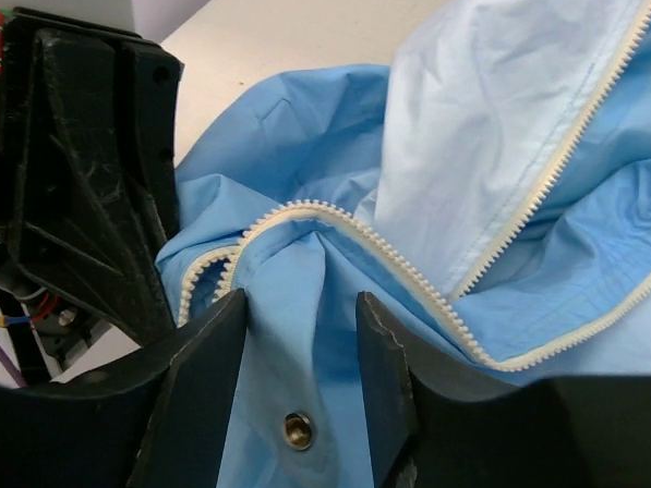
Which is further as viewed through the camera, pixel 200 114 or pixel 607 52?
pixel 200 114

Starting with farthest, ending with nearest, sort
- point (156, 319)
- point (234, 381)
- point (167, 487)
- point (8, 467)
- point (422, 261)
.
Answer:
point (422, 261), point (156, 319), point (234, 381), point (167, 487), point (8, 467)

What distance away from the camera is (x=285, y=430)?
0.147 meters

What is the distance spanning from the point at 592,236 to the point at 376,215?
0.392 ft

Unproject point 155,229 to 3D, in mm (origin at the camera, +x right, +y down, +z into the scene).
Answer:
(-70, -6, 174)

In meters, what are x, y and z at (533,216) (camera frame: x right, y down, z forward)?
(0.128, -0.017, 0.263)

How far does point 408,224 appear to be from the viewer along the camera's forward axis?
21.8cm

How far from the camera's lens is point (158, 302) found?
0.545 ft

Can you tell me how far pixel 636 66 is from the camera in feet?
0.791

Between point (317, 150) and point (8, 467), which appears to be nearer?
point (8, 467)

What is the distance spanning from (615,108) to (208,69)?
1.593 feet

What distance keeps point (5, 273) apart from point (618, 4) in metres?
0.502

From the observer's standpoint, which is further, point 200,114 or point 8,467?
point 200,114

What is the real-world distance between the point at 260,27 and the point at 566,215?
19.22 inches

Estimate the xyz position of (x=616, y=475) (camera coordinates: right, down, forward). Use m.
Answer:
(0.021, 0.016, 0.030)

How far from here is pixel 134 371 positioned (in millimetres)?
78

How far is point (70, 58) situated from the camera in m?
0.143

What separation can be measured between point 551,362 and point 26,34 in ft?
0.868

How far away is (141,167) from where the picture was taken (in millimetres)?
173

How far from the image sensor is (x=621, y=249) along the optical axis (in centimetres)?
22.3

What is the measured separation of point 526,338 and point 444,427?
0.527 ft

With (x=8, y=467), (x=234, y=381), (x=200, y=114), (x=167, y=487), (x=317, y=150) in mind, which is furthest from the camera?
(x=200, y=114)

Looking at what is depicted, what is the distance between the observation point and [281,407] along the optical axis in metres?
0.148
